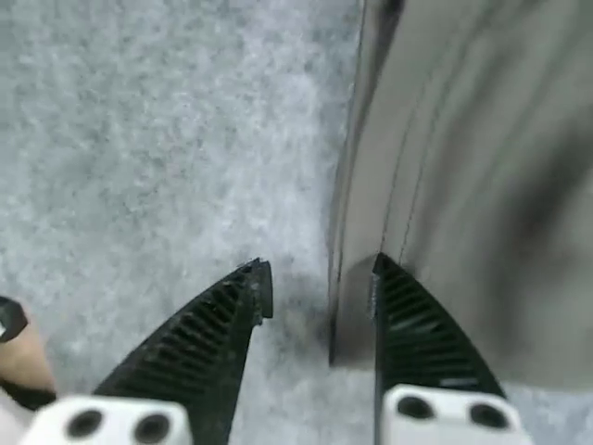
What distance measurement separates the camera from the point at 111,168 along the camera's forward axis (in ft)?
0.406

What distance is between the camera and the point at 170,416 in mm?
73

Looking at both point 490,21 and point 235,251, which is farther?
point 235,251

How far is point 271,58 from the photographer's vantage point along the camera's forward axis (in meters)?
0.108

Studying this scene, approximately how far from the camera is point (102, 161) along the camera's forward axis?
0.123 meters

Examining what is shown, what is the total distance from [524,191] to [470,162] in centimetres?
1.8

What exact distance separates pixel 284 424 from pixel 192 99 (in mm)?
134

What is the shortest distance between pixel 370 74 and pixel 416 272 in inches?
2.39

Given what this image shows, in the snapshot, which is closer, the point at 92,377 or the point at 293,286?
the point at 293,286

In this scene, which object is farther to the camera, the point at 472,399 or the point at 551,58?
the point at 551,58

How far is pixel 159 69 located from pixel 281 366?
4.36 inches

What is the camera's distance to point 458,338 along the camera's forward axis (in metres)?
0.092

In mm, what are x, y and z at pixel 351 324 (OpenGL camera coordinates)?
(21, -37, -144)

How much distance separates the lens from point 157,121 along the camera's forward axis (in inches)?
4.60

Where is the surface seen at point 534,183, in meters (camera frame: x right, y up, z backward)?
(0.065, 0.009, -0.113)

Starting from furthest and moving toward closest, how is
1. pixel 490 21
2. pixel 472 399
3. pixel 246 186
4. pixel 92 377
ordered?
pixel 92 377, pixel 246 186, pixel 490 21, pixel 472 399

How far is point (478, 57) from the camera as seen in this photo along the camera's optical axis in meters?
0.100

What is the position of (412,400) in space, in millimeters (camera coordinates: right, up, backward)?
(22, -33, -77)

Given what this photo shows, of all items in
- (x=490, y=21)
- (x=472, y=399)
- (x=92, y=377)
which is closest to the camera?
(x=472, y=399)

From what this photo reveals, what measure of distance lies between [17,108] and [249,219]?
72 millimetres

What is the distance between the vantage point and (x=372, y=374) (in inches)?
6.19

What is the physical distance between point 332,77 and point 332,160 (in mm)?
23

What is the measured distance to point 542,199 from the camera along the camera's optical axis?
0.374 ft
